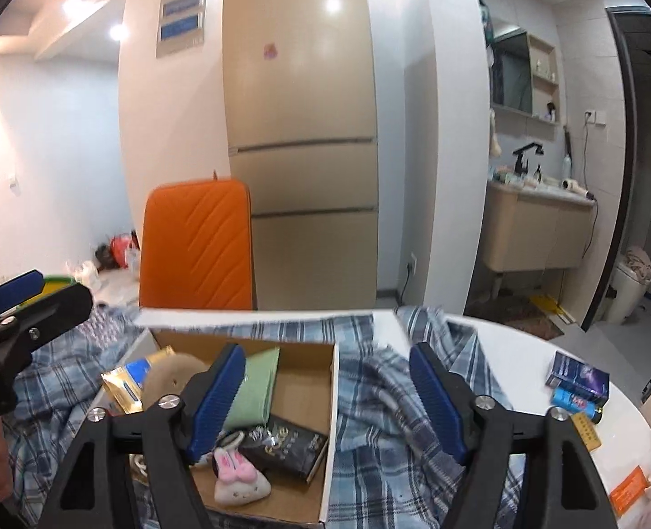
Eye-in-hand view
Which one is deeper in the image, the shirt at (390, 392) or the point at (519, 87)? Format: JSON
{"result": "point at (519, 87)"}
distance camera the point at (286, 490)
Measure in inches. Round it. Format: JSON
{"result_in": 7}
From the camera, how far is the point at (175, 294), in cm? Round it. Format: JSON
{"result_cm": 63}
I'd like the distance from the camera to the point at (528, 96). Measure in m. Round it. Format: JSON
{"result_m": 1.07}
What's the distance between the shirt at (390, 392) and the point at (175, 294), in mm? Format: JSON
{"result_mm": 600}
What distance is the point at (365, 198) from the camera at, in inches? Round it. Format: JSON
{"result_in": 37}
